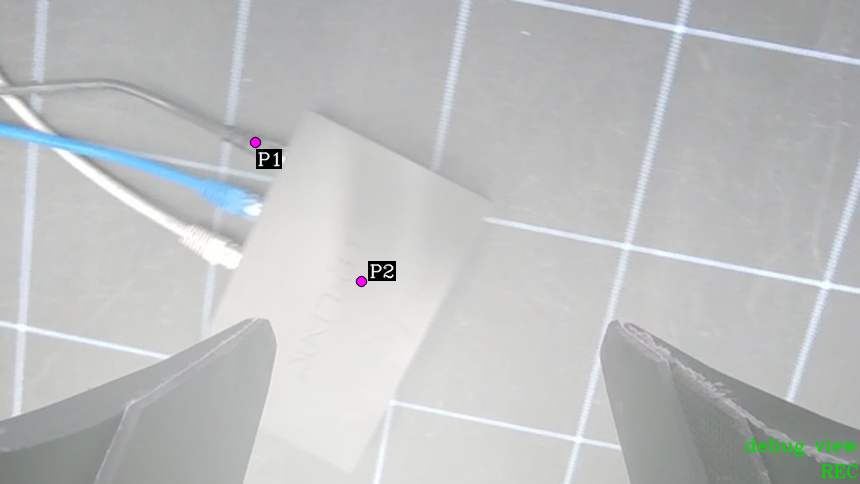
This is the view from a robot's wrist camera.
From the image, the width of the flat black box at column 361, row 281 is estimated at 0.097 m.
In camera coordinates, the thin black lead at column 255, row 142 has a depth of 0.303 m.
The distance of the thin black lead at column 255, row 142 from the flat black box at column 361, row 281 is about 0.092 m.
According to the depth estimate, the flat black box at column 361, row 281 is 0.287 m from the camera.
